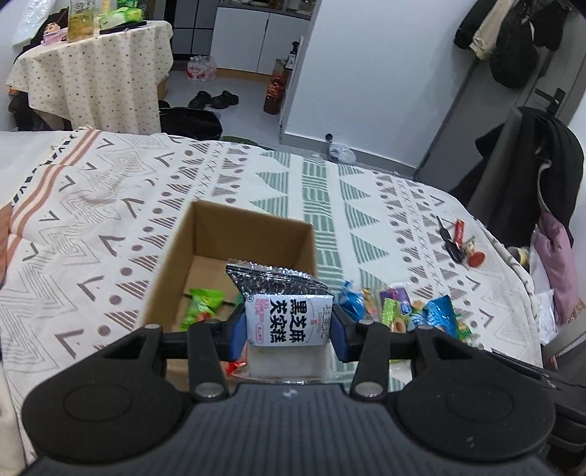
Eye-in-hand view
[request] Which of these is closer to the viewer: the green packet at (203,301) or the black sesame cake packet at (288,318)?
[reply] the black sesame cake packet
[request] Quick one: the cardboard box at (253,223) or the spot at pixel (452,42), which is farther out from the camera?
[reply] the spot at pixel (452,42)
[request] which is deeper the patterned cloth at (109,227) or the spot at pixel (192,52)
[reply] the spot at pixel (192,52)
[request] I'd like to know the distance between the cardboard box at (253,223) and the green packet at (203,301).
[reply] 11.5 centimeters
